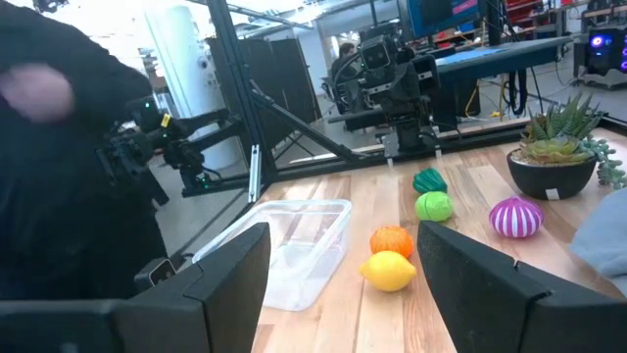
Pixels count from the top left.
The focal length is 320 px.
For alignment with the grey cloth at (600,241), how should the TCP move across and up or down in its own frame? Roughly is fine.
You'd move 262 mm right and 106 mm down.

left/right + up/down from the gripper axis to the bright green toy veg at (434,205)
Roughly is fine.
Go 158 mm right and 137 mm down.

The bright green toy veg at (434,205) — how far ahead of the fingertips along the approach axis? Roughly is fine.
That'd be 312 mm.

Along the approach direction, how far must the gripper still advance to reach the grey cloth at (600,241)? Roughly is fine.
The grey cloth at (600,241): 166 mm.

